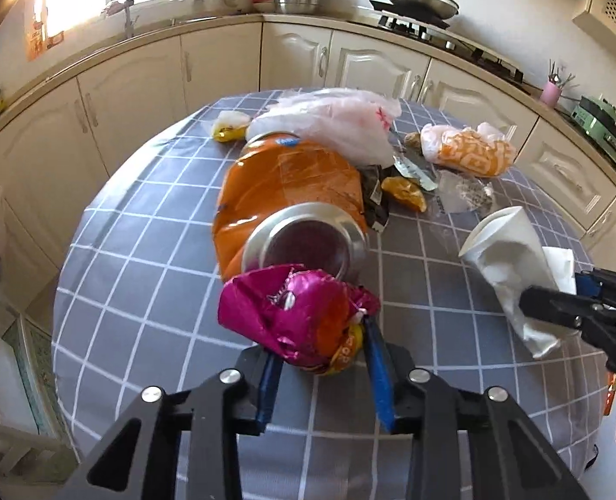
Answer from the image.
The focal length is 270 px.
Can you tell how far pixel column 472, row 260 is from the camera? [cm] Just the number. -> 12.7
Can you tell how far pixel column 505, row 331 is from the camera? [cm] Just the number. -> 14.0
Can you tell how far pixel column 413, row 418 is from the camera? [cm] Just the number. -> 6.1
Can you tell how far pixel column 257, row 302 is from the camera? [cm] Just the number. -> 9.7
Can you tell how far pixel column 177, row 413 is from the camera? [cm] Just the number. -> 6.2
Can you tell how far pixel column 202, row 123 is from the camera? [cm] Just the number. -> 26.2
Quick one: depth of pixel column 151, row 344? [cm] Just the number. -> 12.0
